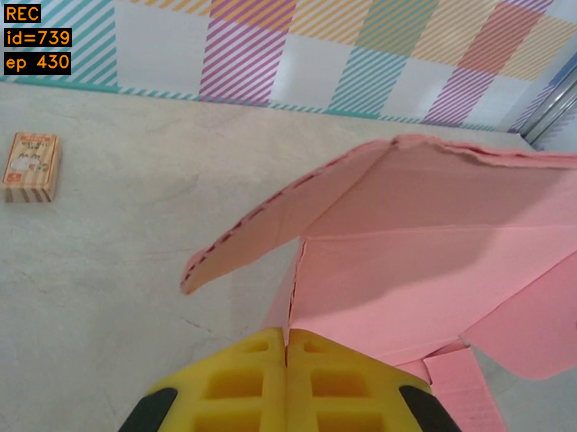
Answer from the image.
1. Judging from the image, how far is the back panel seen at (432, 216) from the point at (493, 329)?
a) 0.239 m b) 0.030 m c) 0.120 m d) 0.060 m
c
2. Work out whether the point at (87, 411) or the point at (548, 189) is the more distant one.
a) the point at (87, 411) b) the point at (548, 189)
a
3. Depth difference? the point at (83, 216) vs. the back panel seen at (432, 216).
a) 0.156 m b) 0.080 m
a
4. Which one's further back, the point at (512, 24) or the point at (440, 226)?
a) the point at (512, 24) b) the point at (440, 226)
a
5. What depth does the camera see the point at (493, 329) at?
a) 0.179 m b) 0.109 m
a
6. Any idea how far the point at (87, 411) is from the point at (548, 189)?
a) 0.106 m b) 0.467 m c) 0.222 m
c
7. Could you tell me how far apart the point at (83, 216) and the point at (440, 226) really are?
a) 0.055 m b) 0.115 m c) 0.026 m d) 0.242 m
d
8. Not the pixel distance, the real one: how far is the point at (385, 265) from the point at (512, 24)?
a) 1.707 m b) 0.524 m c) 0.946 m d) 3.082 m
b
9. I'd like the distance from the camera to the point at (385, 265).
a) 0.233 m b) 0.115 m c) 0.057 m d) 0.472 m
b
